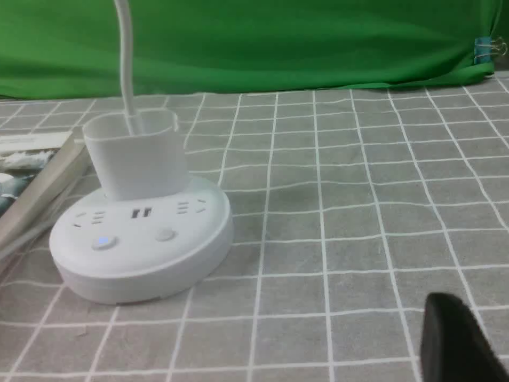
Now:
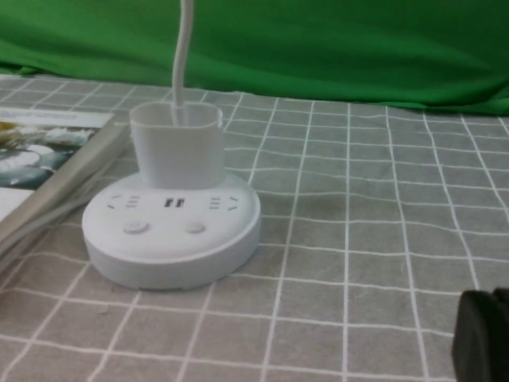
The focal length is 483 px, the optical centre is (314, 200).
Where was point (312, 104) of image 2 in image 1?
[277, 96]
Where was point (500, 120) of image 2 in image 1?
[465, 89]
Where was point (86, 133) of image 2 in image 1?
[46, 154]
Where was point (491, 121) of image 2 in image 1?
[456, 91]
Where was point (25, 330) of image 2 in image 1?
[4, 363]
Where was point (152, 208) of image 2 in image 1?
[119, 221]
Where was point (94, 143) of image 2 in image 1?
[54, 164]
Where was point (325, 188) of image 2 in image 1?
[296, 180]
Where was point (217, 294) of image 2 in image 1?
[196, 300]
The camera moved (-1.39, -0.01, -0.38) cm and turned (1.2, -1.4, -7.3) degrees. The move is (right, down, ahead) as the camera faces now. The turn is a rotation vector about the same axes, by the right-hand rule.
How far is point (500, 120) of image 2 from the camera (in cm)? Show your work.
Same point in image 1: (465, 89)
Lens distortion: small
Corrected for the turn = (465, 89) rotated by (-1.2, 1.4, 7.3) degrees = (490, 120)
Parallax in x = 490 - 500 = -10 px
Pixels from centre = 490 - 314 = 176 px
Depth = (focal length * move right - pixels from centre * move ahead) / parallax = (483 * (-1.39) - 176 * (-0.38)) / (-10) = (-671.37 - (-66.88)) / (-10) = -604.49 / (-10) = 60.4 cm
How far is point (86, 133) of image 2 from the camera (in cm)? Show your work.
Same point in image 1: (46, 154)
Lens distortion: small
Corrected for the turn = (46, 154) rotated by (-1.2, 1.4, 7.3) degrees = (69, 132)
Parallax in x = 69 - 86 = -17 px
Pixels from centre = 69 - 314 = -245 px
Depth = (focal length * move right - pixels from centre * move ahead) / parallax = (483 * (-1.39) - (-245) * (-0.38)) / (-17) = (-671.37 - 93.1) / (-17) = -764.47 / (-17) = 45.0 cm
